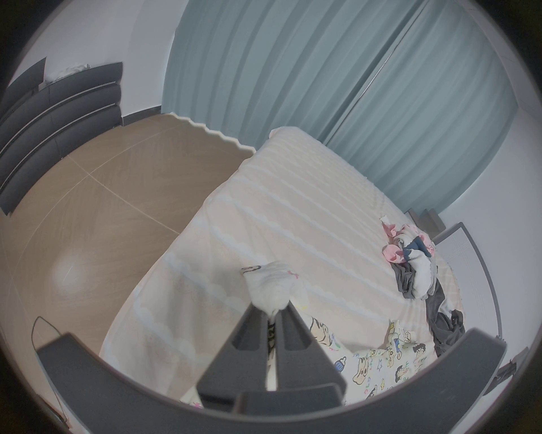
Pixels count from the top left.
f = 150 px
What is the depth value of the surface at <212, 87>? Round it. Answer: 97 centimetres.
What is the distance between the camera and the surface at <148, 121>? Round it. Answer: 98 centimetres.
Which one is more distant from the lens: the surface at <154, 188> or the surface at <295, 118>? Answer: The surface at <295, 118>.
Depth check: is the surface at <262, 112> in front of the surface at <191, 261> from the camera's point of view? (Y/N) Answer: N.
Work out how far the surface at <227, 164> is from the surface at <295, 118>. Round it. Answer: 67 centimetres.
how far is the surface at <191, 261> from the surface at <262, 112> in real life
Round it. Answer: 130 centimetres.
